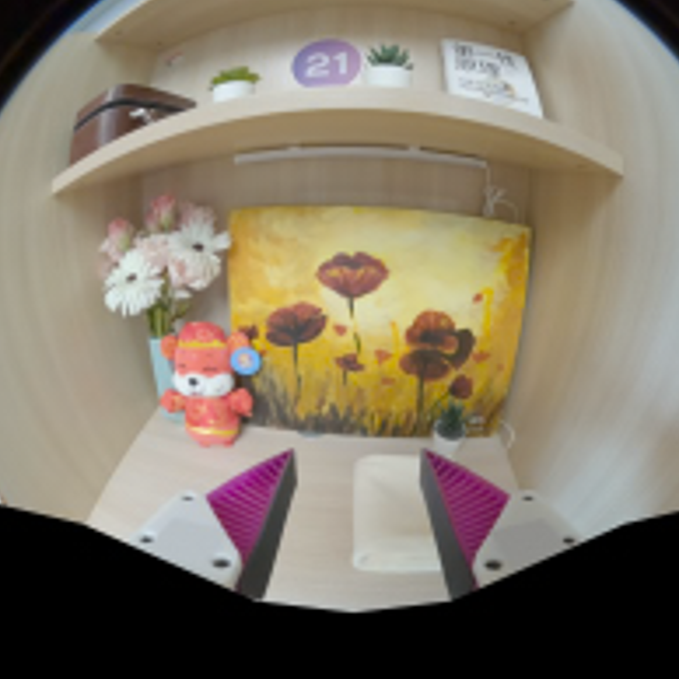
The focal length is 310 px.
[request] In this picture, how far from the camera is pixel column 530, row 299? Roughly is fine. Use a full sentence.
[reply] The estimated depth of pixel column 530, row 299 from the camera is 0.43 meters.
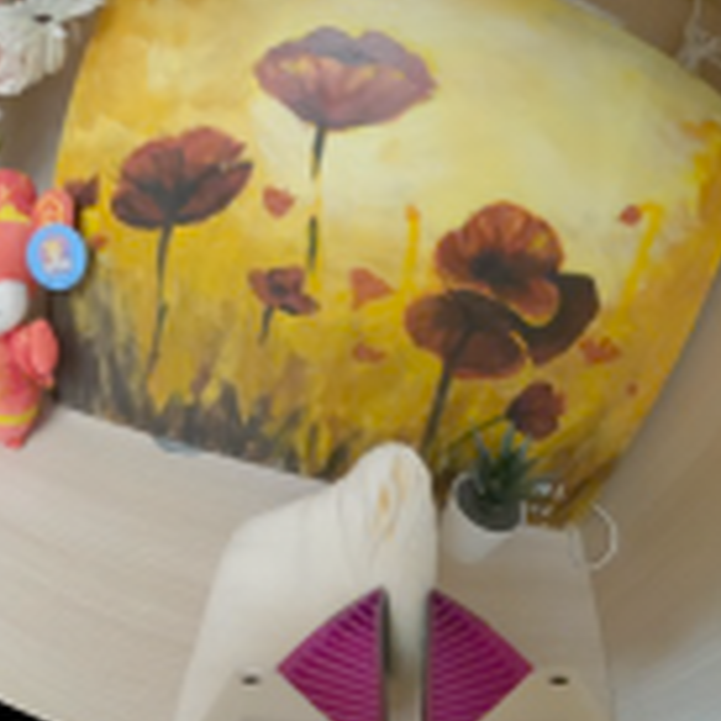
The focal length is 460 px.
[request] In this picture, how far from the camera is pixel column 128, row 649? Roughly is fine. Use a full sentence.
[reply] The estimated depth of pixel column 128, row 649 from the camera is 0.22 meters.
